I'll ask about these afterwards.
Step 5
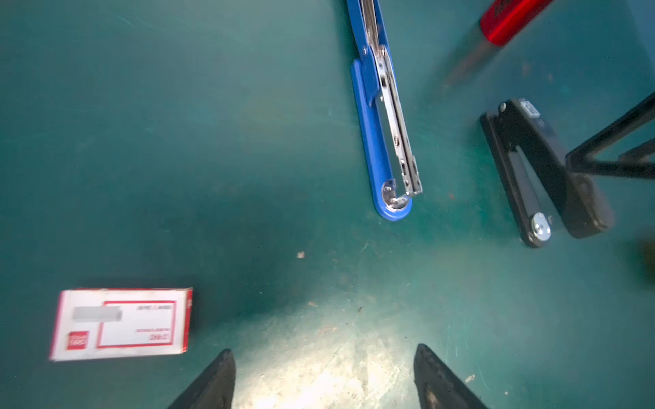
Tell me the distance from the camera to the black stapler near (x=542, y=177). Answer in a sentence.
That's 8.7in.
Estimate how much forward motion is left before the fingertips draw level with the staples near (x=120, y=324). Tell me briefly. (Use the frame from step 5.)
Close to 1.6in.
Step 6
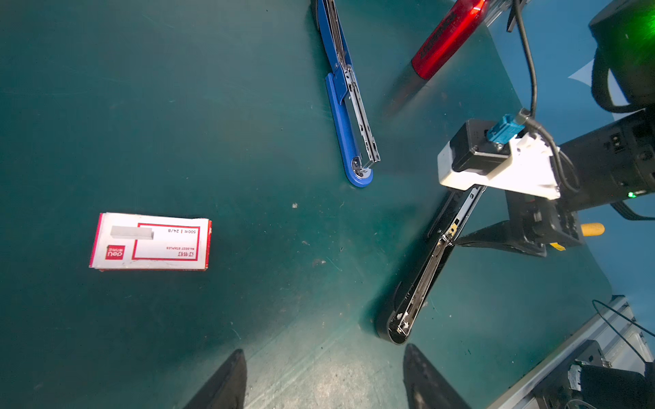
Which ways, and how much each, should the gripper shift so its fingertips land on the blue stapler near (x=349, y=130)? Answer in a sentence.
Travel 1.4in to the right, 2.0in up and 9.1in forward.
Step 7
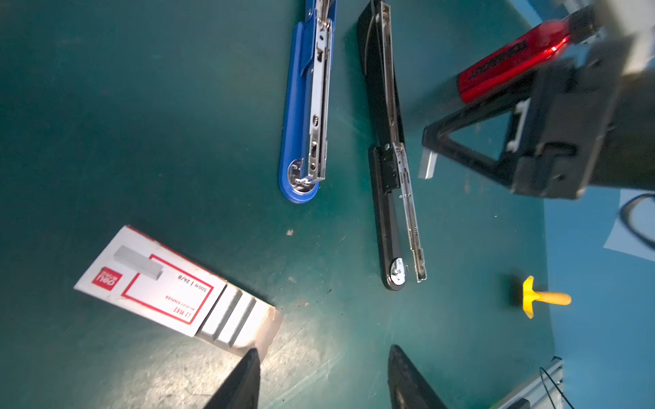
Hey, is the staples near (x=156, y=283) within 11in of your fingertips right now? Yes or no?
Yes
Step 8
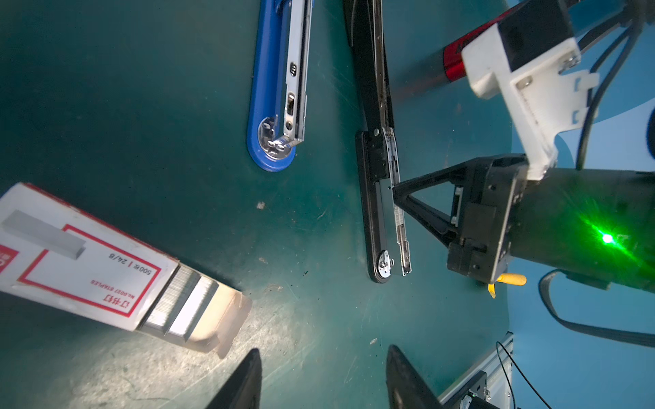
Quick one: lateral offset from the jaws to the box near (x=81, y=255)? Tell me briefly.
Just about 4.4in to the left.
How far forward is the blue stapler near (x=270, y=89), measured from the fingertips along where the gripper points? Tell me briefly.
Close to 4.8in.
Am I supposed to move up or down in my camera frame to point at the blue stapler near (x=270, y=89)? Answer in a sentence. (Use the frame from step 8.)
That's a move up.
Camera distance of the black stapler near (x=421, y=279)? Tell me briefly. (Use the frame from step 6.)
9.7in, roughly.
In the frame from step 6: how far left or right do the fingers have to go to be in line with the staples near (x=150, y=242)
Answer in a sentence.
It comes to 5.0in to the left.
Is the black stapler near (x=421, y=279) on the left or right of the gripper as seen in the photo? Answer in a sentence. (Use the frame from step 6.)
For the black stapler near (x=421, y=279), it's right.
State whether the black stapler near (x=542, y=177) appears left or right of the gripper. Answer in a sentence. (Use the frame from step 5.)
That's right.
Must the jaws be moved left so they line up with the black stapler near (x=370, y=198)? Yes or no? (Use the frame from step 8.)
No
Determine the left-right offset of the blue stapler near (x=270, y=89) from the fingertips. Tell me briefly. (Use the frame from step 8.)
About 1.4in to the left, I think.
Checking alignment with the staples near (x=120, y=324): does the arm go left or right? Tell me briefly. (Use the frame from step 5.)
Going by the photo, left.
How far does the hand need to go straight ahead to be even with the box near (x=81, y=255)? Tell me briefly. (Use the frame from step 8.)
1.1in or so.
